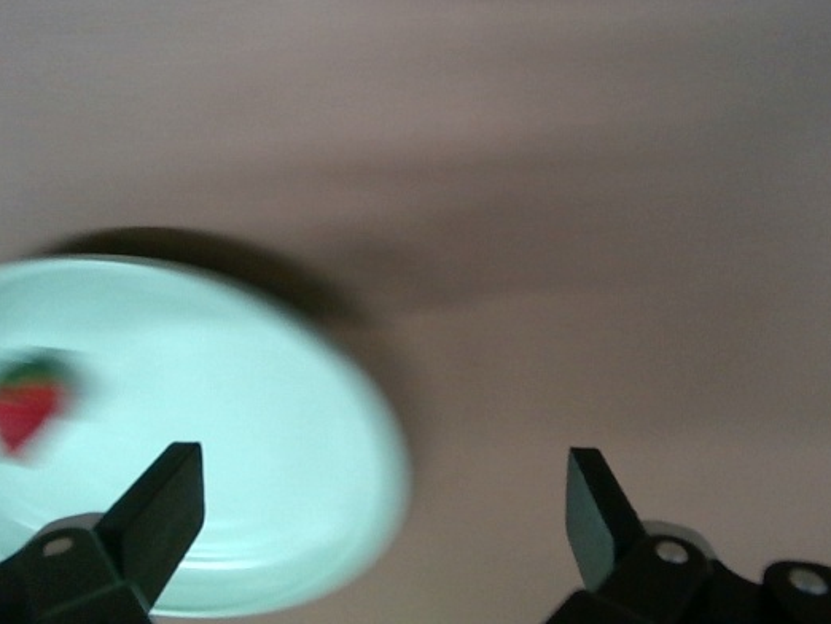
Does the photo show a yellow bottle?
no
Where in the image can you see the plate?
(253, 409)
